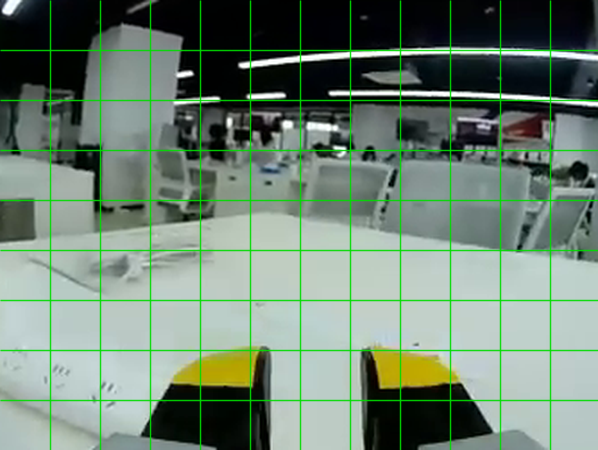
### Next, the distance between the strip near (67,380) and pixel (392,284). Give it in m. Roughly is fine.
0.5

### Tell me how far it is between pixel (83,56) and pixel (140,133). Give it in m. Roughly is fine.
1.7

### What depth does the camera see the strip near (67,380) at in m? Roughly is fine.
0.2

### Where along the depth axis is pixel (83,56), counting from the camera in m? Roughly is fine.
4.5

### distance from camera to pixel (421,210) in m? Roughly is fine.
1.1

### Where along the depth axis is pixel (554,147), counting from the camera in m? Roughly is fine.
3.6

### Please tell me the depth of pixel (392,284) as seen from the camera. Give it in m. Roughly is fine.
0.6

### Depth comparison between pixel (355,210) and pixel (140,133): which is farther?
pixel (140,133)

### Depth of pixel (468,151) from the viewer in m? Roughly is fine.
3.8

